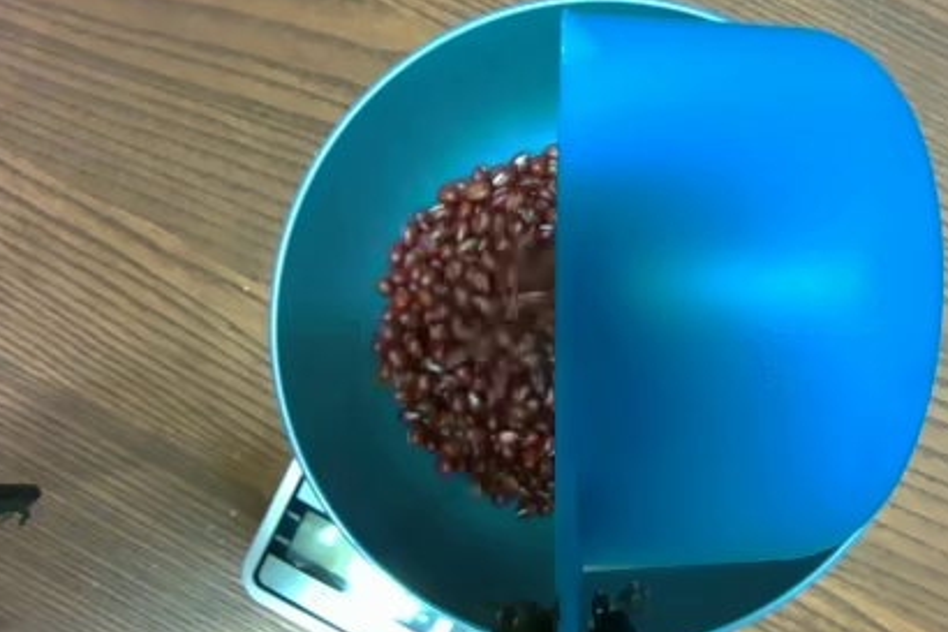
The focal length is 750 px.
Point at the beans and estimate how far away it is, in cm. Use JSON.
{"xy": [468, 334], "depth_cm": 22.9}
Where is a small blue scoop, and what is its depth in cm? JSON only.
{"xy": [752, 302], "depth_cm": 8.8}
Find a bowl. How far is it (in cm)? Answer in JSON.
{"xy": [327, 209], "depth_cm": 19.5}
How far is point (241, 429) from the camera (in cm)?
29.0
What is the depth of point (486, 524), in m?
0.233
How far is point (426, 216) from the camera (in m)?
0.231
